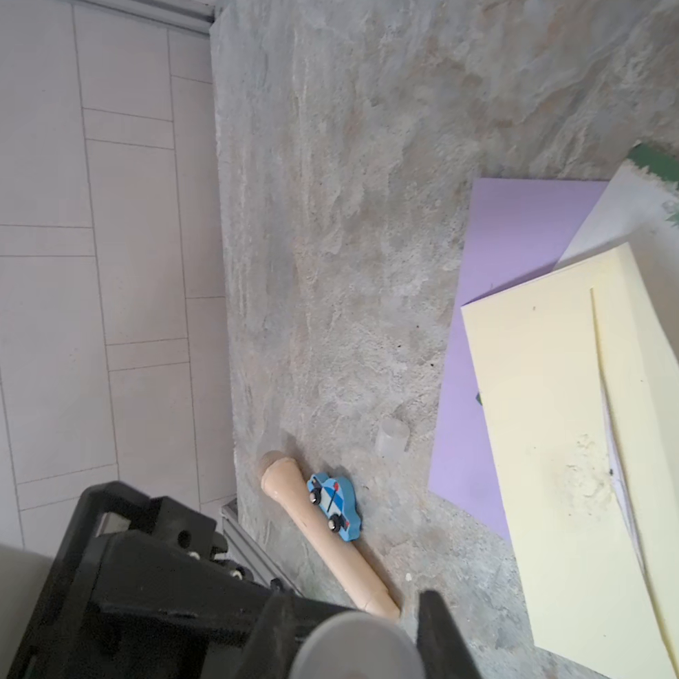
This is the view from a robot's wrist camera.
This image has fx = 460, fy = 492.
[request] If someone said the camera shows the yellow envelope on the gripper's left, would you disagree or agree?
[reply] disagree
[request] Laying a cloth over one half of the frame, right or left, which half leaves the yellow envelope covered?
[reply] right
